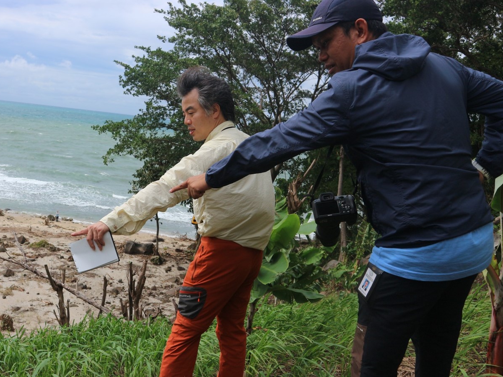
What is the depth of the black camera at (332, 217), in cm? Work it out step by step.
Edge pixels: (330, 192), (330, 246)
Physical size ≈ 23.6 cm
Size in pixels = 246 − 192 = 54 px
Focal length ≈ 510 px
Depth = focal length × physical size ÷ size in pixels = 510 × 23.6 ÷ 54 = 222.9 cm
